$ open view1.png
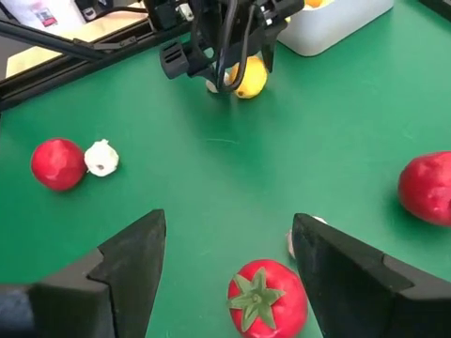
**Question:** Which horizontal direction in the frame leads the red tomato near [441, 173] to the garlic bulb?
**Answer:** left

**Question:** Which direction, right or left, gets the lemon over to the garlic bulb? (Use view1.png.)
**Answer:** left

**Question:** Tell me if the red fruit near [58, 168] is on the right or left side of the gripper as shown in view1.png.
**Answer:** left

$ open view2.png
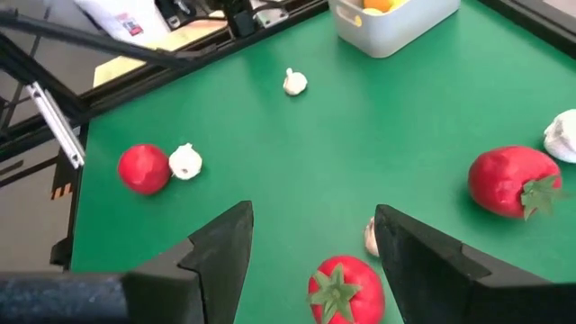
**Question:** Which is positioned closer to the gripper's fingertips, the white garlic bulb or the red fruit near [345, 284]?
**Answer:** red fruit

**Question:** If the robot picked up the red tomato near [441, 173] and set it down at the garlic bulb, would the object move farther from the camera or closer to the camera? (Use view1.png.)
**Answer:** farther

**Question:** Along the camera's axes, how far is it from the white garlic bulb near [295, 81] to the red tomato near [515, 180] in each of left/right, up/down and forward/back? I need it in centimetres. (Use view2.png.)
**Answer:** right: 18.7, down: 14.0, back: 19.2

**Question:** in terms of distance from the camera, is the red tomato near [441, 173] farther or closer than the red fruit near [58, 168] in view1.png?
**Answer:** closer

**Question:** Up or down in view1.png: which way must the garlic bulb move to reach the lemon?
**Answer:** up

